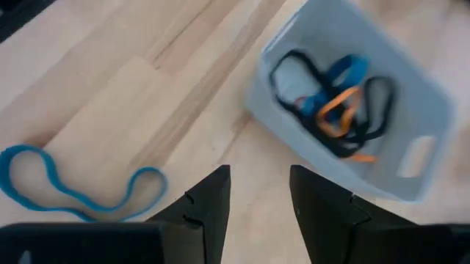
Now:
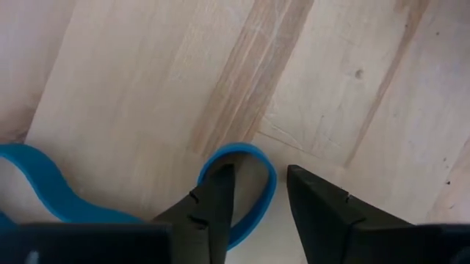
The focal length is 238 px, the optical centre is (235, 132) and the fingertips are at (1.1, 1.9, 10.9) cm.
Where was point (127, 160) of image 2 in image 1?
[96, 167]
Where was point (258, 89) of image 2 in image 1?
[168, 146]
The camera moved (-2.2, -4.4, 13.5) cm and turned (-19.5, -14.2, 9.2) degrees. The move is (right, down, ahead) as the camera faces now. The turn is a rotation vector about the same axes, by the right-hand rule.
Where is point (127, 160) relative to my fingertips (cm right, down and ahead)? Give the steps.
Match in image 1: (96, 167)
Lens distortion: small
Without the rotation = (96, 167) rotated by (19.5, 14.2, -9.2) degrees = (167, 101)
Shift in y = 101 - 160 = -59 px
Pixels from centre = 101 - 132 = -31 px
Depth = (focal length * move down - pixels from centre * move ahead) / shift = (238 * (-4.4) - (-31) * 13.5) / (-59) = (-1047.2 - (-418.5)) / (-59) = -628.7 / (-59) = 10.7 cm
Right of the camera = (x - centre x) * depth / focal length = (127 - 235) * 10.7 / 238 = -4.9 cm
Down from the camera = (y - centre y) * depth / focal length = (160 - 132) * 10.7 / 238 = 1.3 cm
Offset = (right, down, depth) - fingertips = (-4.9, 1.3, 10.7) - (1.1, 1.9, 10.9) = (-6.0, -0.6, -0.2) cm
Is that point where the fingertips would close? no
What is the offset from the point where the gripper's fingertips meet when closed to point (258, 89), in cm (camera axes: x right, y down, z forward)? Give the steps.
Match in image 1: (168, 146)
Lens distortion: small
Without the rotation = (168, 146) rotated by (19.5, 14.2, -9.2) degrees = (224, 70)
Shift in x = 224 - 258 = -34 px
Pixels from centre = 224 - 235 = -11 px
Depth = (focal length * move right - pixels from centre * move ahead) / shift = (238 * (-2.2) - (-11) * 13.5) / (-34) = (-523.6 - (-148.5)) / (-34) = -375.1 / (-34) = 11.0 cm
Right of the camera = (x - centre x) * depth / focal length = (258 - 235) * 11.0 / 238 = 1.1 cm
Down from the camera = (y - centre y) * depth / focal length = (89 - 132) * 11.0 / 238 = -2.0 cm
Offset = (right, down, depth) - fingertips = (1.1, -2.0, 11.0) - (1.1, 1.9, 10.9) = (0.0, -3.9, 0.1) cm
Is that point where the fingertips would close? no
